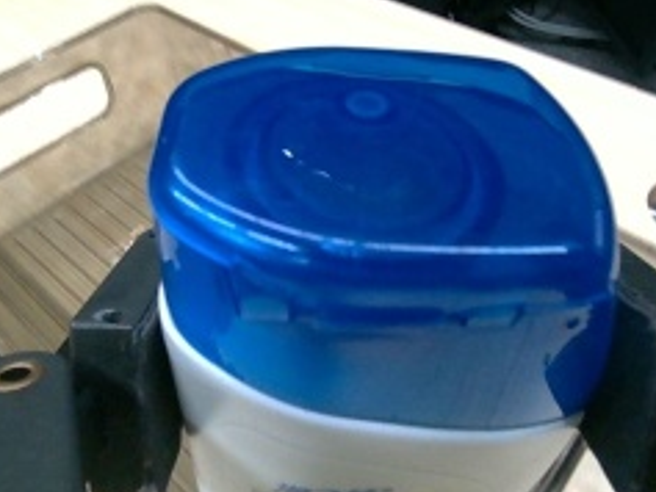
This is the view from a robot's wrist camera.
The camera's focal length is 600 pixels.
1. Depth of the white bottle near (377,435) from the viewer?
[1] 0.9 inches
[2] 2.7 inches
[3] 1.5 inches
[2]
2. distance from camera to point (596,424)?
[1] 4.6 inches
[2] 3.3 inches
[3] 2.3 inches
[2]
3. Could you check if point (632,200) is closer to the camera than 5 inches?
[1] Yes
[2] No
[2]
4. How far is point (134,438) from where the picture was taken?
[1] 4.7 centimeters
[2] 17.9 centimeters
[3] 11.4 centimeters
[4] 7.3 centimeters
[4]
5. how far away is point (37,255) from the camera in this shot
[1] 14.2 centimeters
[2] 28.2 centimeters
[2]
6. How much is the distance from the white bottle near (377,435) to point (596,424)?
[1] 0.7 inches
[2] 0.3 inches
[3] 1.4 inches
[3]
